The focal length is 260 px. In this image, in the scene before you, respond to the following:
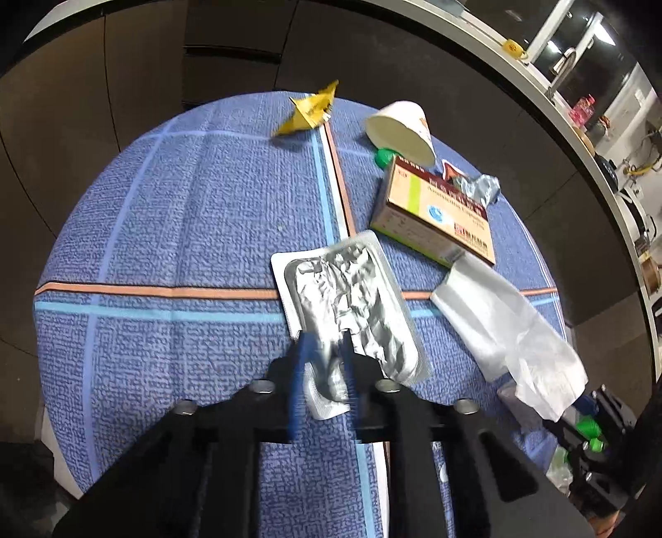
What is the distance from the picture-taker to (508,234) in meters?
0.289

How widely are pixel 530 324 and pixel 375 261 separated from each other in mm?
135

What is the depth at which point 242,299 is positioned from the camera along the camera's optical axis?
0.148m

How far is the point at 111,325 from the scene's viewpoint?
11.1cm

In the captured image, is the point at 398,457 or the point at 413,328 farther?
the point at 413,328

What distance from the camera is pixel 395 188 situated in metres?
0.182

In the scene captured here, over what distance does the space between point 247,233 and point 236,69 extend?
2.498 feet

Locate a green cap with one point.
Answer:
(383, 157)

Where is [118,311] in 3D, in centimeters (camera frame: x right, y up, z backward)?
(-12.7, -2.1, -11.6)

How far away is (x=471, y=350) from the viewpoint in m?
0.177

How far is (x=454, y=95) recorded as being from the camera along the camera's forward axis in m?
0.503

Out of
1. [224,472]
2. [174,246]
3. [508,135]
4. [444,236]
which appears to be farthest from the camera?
[508,135]

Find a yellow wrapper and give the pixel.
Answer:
[308, 109]

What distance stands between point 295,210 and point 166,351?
5.33 inches

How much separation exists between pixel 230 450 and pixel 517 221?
1.488 ft

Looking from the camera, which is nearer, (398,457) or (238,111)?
(398,457)

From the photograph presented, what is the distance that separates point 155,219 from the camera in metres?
0.151

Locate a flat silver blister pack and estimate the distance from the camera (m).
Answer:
(347,298), 0.166 m

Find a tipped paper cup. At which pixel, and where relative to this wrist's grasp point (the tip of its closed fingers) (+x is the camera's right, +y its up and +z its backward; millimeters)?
(404, 130), offset (86, 195, -102)

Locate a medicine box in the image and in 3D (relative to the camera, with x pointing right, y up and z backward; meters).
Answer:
[434,210], at (0.088, 0.053, -0.185)

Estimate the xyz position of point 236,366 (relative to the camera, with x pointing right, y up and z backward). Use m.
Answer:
(-0.049, -0.049, -0.129)

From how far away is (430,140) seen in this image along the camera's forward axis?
0.818ft
